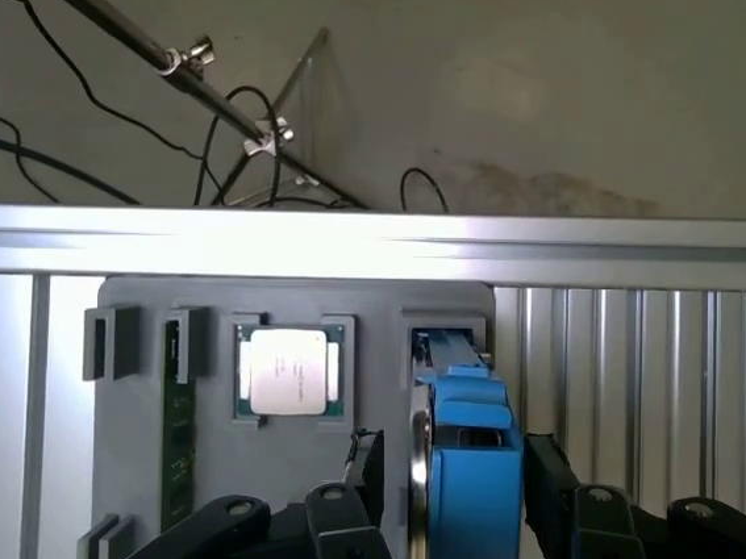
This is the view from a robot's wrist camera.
Is the square silver processor chip small enough across to fit a 2.2 inches opening?
(A) Yes
(B) No
Answer:
A
